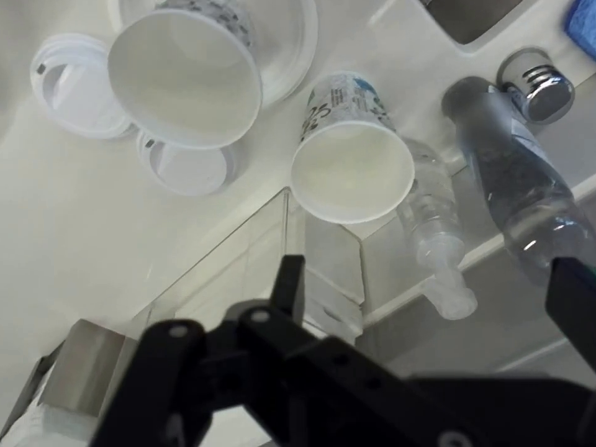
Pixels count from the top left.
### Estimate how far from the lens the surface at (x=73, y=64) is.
367 mm

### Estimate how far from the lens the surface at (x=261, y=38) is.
361 mm

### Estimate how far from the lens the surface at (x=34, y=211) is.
489 mm

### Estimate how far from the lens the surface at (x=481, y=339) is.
325 mm

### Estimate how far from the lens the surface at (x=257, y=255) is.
475 mm

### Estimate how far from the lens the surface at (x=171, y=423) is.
83 mm

